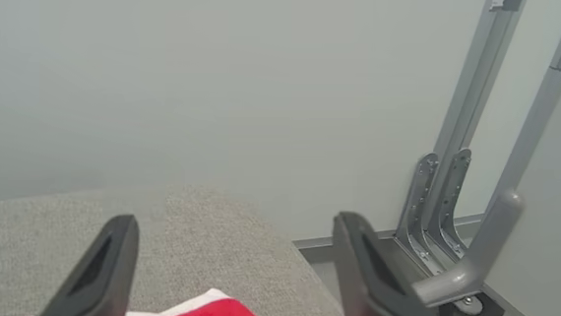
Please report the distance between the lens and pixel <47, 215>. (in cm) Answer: 35.1 cm
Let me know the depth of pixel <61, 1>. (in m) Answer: 0.529 m
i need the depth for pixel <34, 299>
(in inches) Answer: 10.5 in
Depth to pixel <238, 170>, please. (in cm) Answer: 72.7 cm
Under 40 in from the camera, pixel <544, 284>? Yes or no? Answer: Yes
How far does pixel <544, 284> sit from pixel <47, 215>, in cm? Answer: 66.6 cm
